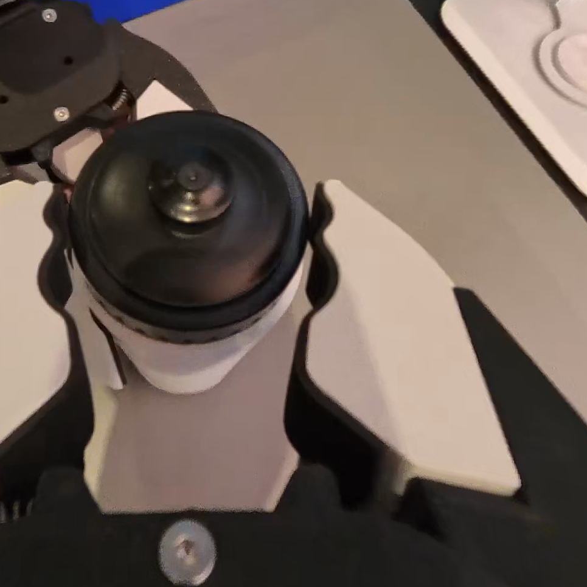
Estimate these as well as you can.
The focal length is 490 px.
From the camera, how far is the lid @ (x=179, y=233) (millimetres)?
118 millimetres

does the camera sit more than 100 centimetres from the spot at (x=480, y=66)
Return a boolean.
False

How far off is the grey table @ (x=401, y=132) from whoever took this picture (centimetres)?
39.7 centimetres

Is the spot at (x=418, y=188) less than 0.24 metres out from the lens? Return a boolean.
False

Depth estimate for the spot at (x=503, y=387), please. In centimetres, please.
8.3 centimetres

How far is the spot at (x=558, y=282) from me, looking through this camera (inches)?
15.3 inches

